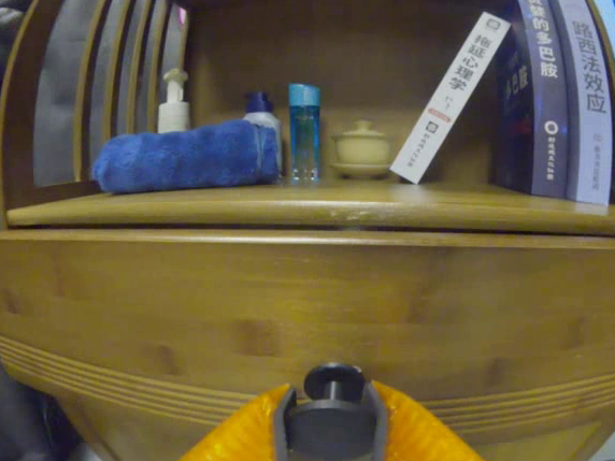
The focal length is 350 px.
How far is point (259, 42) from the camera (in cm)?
43.9
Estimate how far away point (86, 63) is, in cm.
23.5
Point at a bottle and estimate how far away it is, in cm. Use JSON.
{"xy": [304, 96], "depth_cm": 38.2}
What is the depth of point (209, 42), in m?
0.44
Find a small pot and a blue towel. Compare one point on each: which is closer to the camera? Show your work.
Small pot: at (361, 144), depth ≈ 38.3 cm
Blue towel: at (218, 155), depth ≈ 27.4 cm
Comparison: 27.4 < 38.3
Closer to the camera: blue towel
